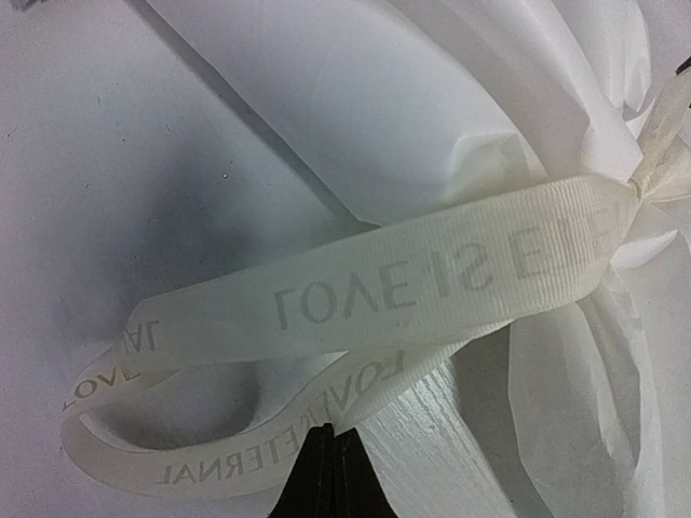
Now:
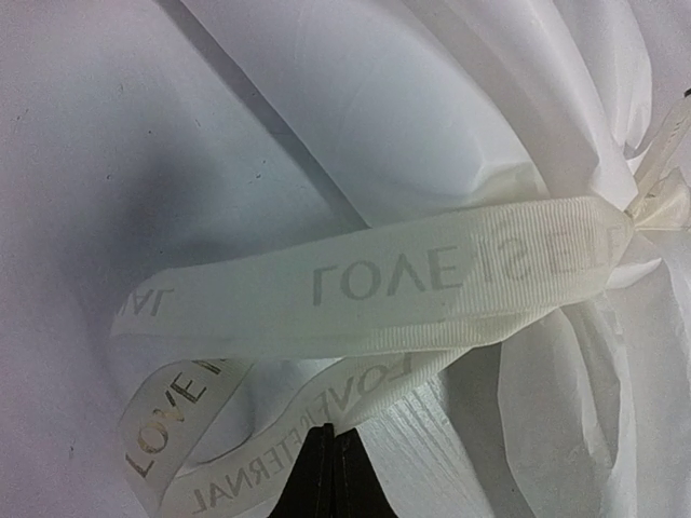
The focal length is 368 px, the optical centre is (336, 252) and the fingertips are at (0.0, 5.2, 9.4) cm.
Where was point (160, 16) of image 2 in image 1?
[139, 26]
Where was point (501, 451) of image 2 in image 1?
[515, 448]
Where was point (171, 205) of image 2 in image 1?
[144, 211]
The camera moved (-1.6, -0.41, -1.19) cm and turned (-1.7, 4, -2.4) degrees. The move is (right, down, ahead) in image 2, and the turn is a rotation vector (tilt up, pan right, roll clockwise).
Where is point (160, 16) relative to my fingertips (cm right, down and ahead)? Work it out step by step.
Same point in image 1: (139, 26)
Lens distortion: too large to triangulate
Depth ≈ 13.7 cm
Right of the camera ≈ -8.4 cm
Down from the camera ≈ -11.3 cm
Offset = (right, down, depth) − fingertips = (-8.4, -11.3, 13.7) − (0.0, 5.2, 9.4) = (-8.4, -16.5, 4.3) cm
Between the fingers? no
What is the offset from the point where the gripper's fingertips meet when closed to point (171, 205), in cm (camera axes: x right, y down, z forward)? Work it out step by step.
Same point in image 1: (144, 211)
Lens distortion: too large to triangulate
Depth ≈ 13.1 cm
Right of the camera ≈ -6.4 cm
Down from the camera ≈ -1.8 cm
Offset = (right, down, depth) − fingertips = (-6.4, -1.8, 13.1) − (0.0, 5.2, 9.4) = (-6.4, -7.0, 3.7) cm
Between the fingers? no
